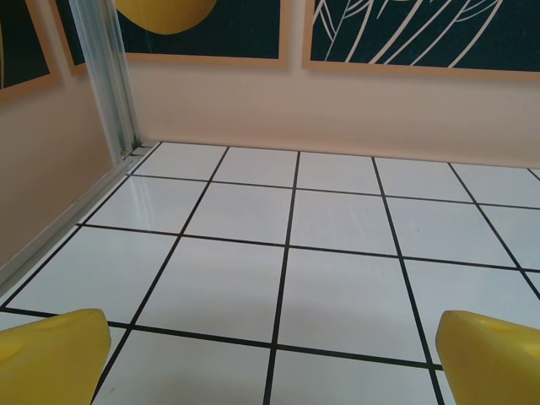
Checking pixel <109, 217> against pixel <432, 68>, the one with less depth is pixel <109, 217>.
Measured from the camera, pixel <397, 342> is nine inches away.
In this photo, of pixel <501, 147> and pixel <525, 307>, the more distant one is pixel <501, 147>.
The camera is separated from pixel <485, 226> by thirteen inches.
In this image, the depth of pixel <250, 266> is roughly eleven inches.
